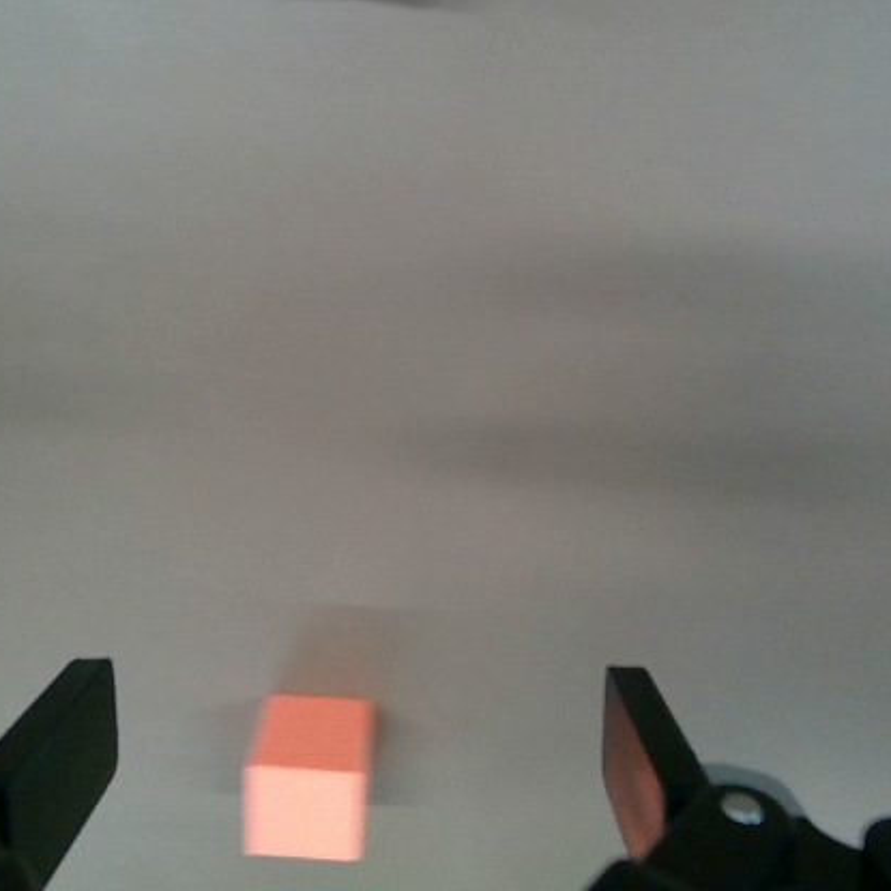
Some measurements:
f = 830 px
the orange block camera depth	449 mm
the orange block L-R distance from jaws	left by 47 mm
